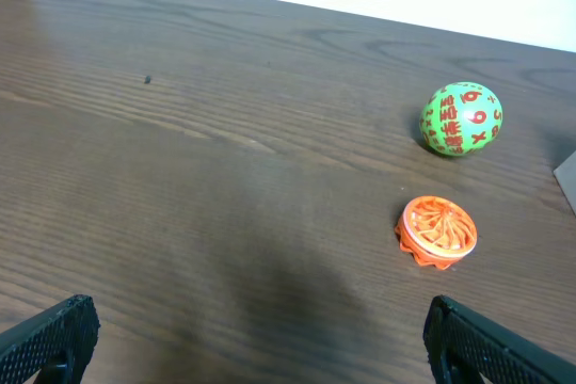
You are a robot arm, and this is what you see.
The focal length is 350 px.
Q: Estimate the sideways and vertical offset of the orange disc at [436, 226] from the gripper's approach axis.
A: 0.129 meters right and 0.057 meters down
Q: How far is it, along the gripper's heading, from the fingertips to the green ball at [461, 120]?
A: about 0.218 meters
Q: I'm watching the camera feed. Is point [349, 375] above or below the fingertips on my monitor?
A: below
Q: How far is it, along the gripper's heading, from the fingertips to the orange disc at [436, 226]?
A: about 0.139 meters
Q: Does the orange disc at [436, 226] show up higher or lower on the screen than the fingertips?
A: higher
